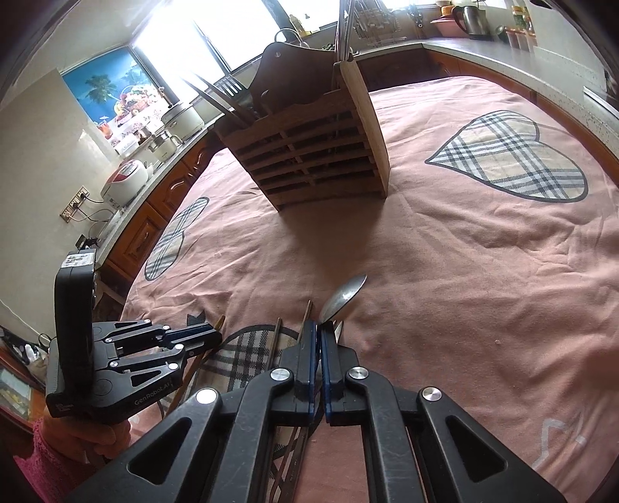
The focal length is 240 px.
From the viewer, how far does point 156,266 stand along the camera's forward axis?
377 millimetres

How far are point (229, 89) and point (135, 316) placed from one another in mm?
379

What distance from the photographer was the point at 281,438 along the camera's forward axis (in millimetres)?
132

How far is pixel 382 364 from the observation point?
13.6 centimetres

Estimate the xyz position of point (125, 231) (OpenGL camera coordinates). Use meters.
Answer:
(-0.865, 0.157, -0.827)

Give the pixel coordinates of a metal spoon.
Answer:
(342, 298)

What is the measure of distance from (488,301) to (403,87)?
0.534m

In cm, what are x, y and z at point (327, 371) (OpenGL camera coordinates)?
(0.5, -3.9, -8.3)

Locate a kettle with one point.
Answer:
(469, 21)

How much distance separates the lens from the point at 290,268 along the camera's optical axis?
22.0 cm

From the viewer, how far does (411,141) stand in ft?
0.870

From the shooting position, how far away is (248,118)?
8.66 inches

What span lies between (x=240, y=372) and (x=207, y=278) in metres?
0.134

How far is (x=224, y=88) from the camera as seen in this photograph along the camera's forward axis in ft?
0.686

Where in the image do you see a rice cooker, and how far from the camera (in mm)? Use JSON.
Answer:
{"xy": [123, 179], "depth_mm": 925}

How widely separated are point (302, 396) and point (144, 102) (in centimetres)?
257.2

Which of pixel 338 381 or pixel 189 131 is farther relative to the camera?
pixel 189 131

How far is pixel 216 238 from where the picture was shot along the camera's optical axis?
0.317 m

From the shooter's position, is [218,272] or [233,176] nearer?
[218,272]
